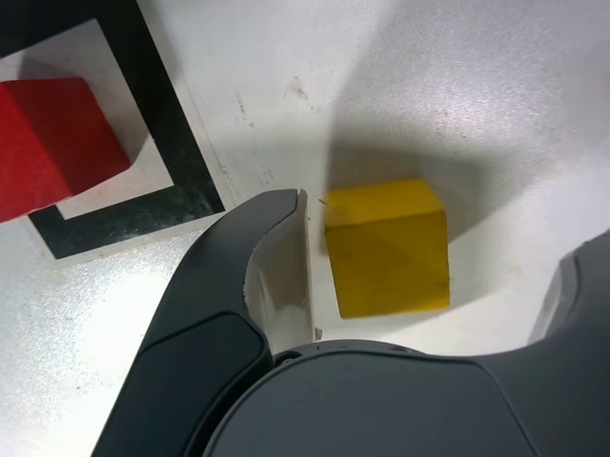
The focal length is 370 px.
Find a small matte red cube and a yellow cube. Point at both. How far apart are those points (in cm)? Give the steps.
Small matte red cube: pixel (60, 147), depth ≈ 12.7 cm
Yellow cube: pixel (386, 228), depth ≈ 12.1 cm
Offset in the image plane ≈ 11.4 cm
Depth offset = 12.7 - 12.1 = 0.6 cm
Straight-line distance = √(offset in the image plane² + depth offset²) = √(11.4² + 0.6²) = 11.4 cm
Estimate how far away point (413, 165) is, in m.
0.151
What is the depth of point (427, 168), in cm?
15.1
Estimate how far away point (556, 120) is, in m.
0.139
